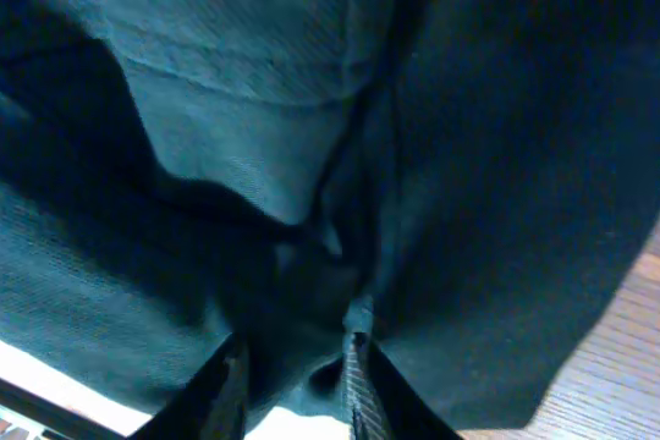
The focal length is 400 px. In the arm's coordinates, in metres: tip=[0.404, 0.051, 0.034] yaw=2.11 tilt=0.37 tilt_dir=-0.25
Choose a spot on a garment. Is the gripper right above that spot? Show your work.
Garment: at (443, 169)
Where the gripper would land: (322, 289)
Error right in the picture ≈ 0.024 m
Error up in the picture ≈ 0.037 m
Picture right, in the arm's axes = (cos(yaw), sin(yaw)) = (cos(2.11), sin(2.11)) = (-0.513, 0.858)
Picture up, in the arm's axes = (-sin(yaw), cos(yaw)) = (-0.858, -0.513)
Move = error right × picture right + error up × picture up = 0.024 × (-0.513, 0.858) + 0.037 × (-0.858, -0.513) = (-0.044, 0.002) m
Target = tip + move = (0.404, 0.051) + (-0.044, 0.002) = (0.360, 0.053) m
Length of the move = √((-0.044)² + 0.002²) = 0.044 m
Lined up (within 0.02 m)? 0.044 ≥ 0.02, so no
